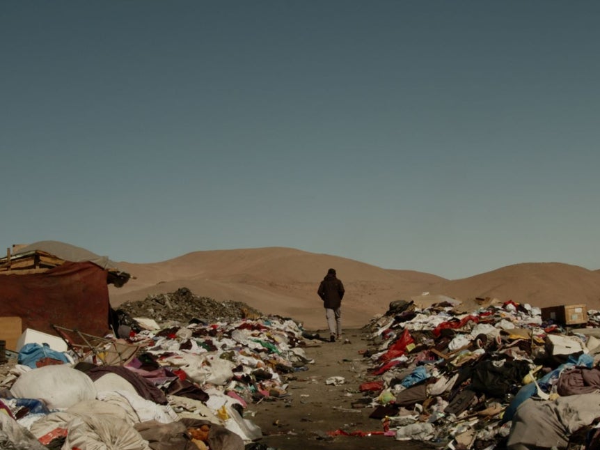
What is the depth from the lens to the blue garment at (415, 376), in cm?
955.5
